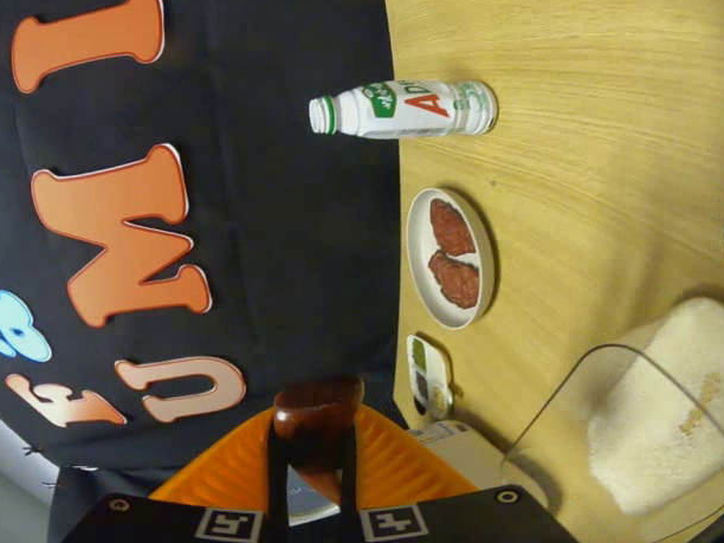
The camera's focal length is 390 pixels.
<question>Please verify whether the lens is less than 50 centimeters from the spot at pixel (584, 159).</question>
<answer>yes</answer>
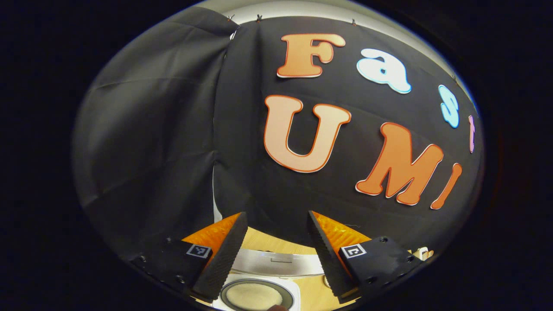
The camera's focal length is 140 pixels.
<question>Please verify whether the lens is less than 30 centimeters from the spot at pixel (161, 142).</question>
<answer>no</answer>
